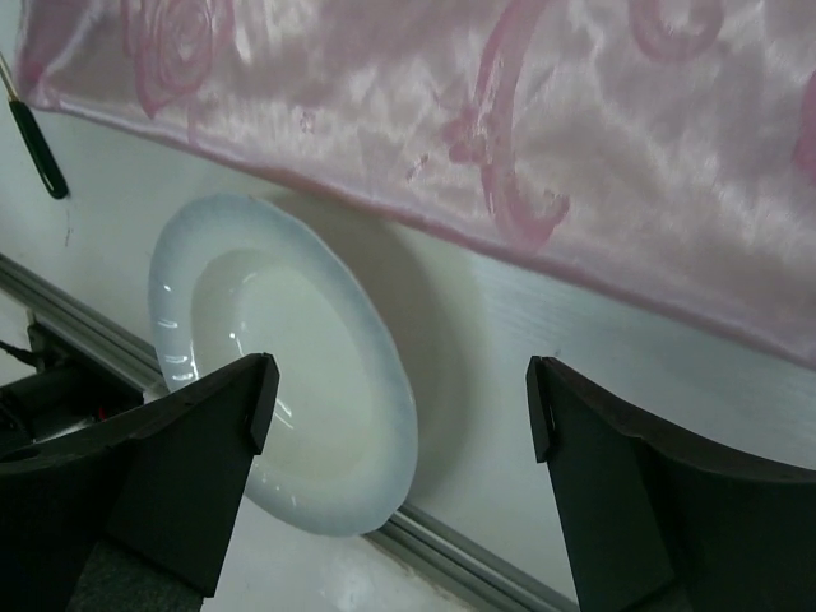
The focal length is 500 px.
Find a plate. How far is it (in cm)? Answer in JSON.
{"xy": [245, 281], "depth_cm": 30.6}
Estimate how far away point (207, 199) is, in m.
0.259
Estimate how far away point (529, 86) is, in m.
0.186
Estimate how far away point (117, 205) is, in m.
0.380
